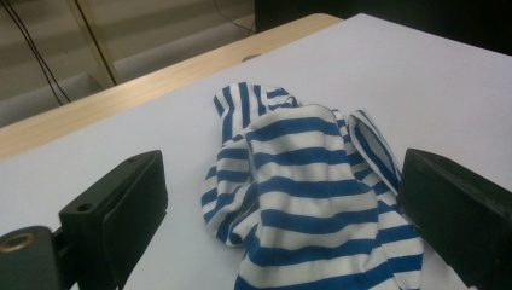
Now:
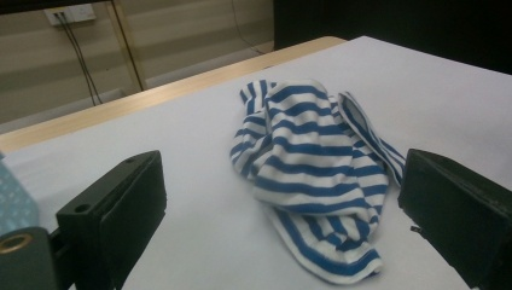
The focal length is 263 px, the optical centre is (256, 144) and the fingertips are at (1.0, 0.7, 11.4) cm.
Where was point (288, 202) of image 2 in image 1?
out of view
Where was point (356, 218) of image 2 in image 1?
out of view
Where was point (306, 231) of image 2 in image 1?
out of view
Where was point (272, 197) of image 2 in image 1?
out of view
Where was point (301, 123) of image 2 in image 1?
[302, 181]
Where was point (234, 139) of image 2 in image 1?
[206, 181]
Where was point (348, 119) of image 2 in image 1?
[362, 150]
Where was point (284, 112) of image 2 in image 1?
[276, 161]
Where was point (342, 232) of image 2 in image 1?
out of view
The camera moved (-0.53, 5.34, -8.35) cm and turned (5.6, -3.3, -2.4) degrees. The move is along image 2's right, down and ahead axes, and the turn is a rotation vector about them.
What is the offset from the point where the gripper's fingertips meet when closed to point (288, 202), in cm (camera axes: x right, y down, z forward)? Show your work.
In image 1: out of view, so can't triangulate
Estimated depth ≈ 20.4 cm
Right of the camera = (x - centre x) × depth / focal length = (288 - 256) × 20.4 / 263 = 2.5 cm
Down from the camera = (y - centre y) × depth / focal length = (202 - 144) × 20.4 / 263 = 4.5 cm
Offset = (right, down, depth) - fingertips = (2.5, 4.5, 20.4) - (1.0, 0.7, 11.4) = (1.5, 3.8, 9.0) cm
Would the fingertips close on that exact spot? no
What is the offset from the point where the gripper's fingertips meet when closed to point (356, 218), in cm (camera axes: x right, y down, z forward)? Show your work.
In image 1: out of view, so can't triangulate
Estimated depth ≈ 20.1 cm
Right of the camera = (x - centre x) × depth / focal length = (356 - 256) × 20.1 / 263 = 7.6 cm
Down from the camera = (y - centre y) × depth / focal length = (218 - 144) × 20.1 / 263 = 5.7 cm
Offset = (right, down, depth) - fingertips = (7.6, 5.7, 20.1) - (1.0, 0.7, 11.4) = (6.6, 5.0, 8.7) cm
Would the fingertips close on that exact spot? no
